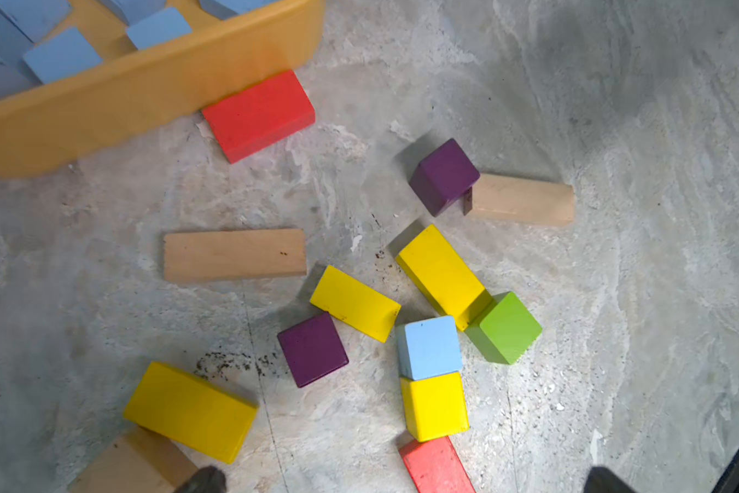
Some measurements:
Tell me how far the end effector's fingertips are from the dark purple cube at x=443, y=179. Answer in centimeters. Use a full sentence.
The gap from the gripper tips to the dark purple cube at x=443, y=179 is around 16.6 cm.
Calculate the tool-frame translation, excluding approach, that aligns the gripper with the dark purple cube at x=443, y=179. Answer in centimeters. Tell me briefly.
You'd move 2.5 cm to the right and 3.4 cm up.
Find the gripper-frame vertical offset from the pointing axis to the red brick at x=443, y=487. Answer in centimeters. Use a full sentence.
Relative to where the jaws point in the wrist view, the red brick at x=443, y=487 is 11.1 cm down.
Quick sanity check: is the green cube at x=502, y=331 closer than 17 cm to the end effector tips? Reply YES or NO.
YES
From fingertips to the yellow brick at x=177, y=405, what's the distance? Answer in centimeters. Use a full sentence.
Measured from the fingertips, the yellow brick at x=177, y=405 is 15.4 cm away.
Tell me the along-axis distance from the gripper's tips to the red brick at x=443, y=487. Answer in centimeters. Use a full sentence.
Measured along the approach axis, the fingertips are short of the red brick at x=443, y=487 by 7.3 cm.
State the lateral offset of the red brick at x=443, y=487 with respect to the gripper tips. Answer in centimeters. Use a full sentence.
The left/right displacement of the red brick at x=443, y=487 relative to the tool tip is 2.4 cm to the right.
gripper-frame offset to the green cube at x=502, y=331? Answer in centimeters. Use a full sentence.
Move 5.8 cm to the right, 3.9 cm down and 11.5 cm forward.
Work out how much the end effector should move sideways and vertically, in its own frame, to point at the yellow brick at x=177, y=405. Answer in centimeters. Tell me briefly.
Shift 11.8 cm to the left and 5.8 cm down.
